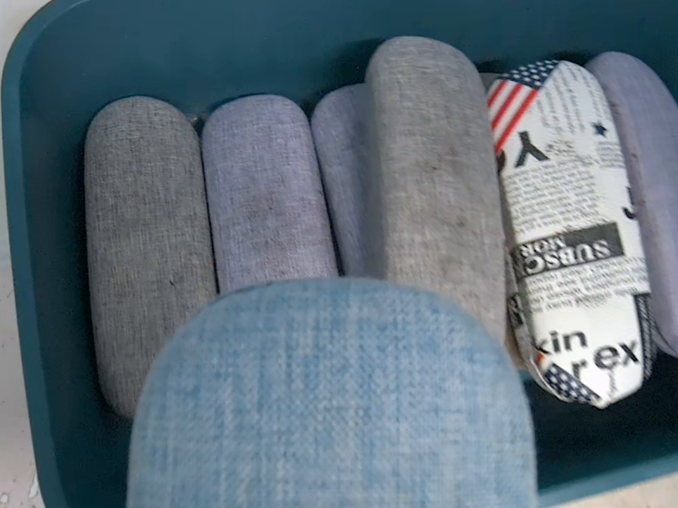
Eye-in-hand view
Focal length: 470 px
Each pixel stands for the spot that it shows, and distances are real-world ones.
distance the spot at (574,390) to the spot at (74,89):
27.3 cm
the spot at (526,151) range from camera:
23.5 cm
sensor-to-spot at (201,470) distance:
6.1 cm
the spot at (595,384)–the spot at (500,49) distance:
19.0 cm
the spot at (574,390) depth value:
20.8 cm
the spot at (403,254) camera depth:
20.0 cm
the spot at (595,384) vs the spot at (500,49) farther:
the spot at (500,49)
